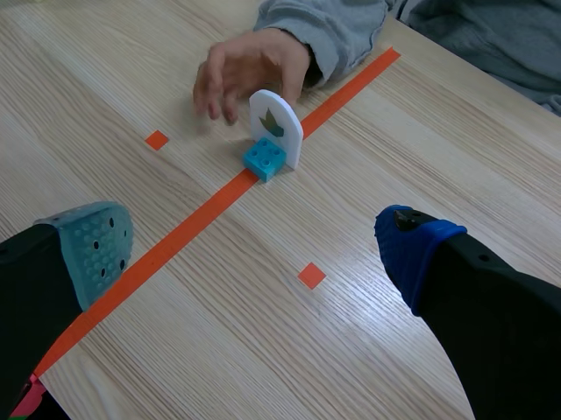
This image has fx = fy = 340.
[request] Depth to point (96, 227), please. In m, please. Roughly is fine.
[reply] About 0.10 metres from the camera.
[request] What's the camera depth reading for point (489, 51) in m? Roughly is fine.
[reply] Depth: 0.51 metres.
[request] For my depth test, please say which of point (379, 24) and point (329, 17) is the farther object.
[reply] Point (379, 24) is more distant.
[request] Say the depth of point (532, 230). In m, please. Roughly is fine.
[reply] I'd say 0.37 metres.
